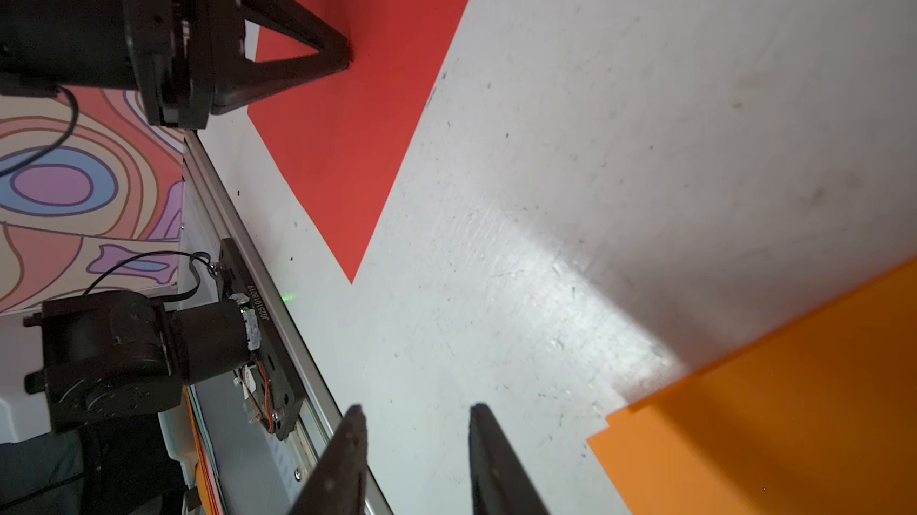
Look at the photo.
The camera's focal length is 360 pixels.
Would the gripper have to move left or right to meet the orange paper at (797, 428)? Right
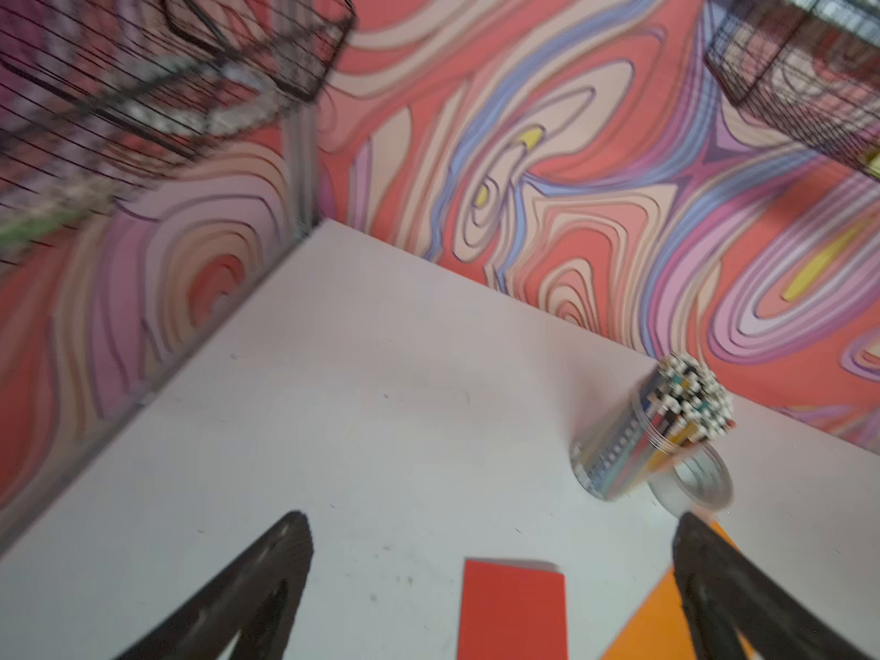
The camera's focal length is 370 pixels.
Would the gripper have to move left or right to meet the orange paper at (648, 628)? Right
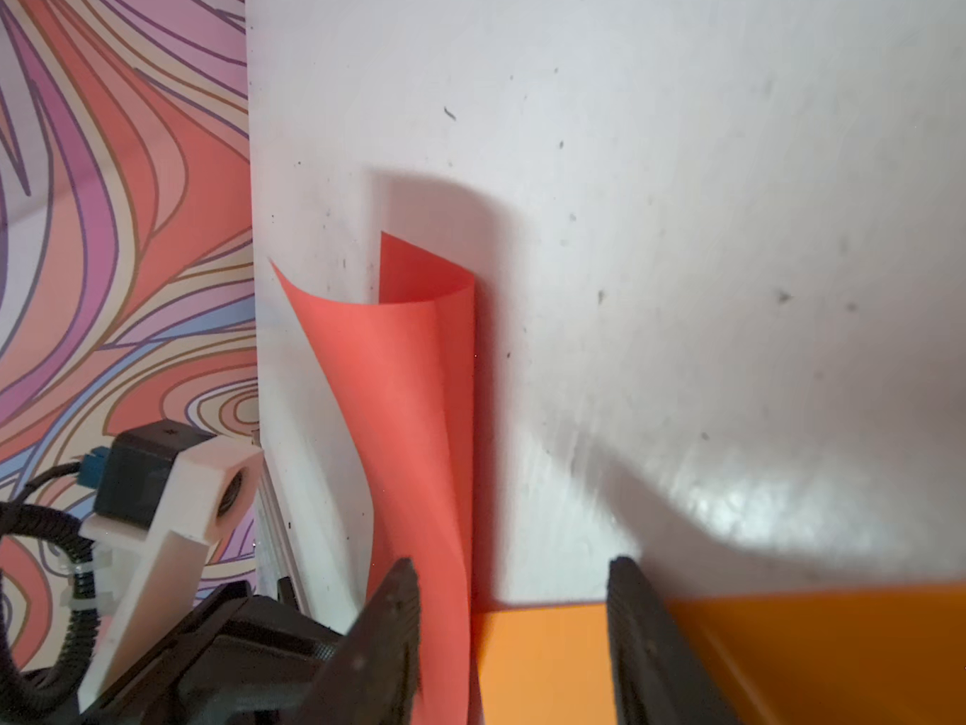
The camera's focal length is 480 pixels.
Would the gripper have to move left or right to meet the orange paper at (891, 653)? Right
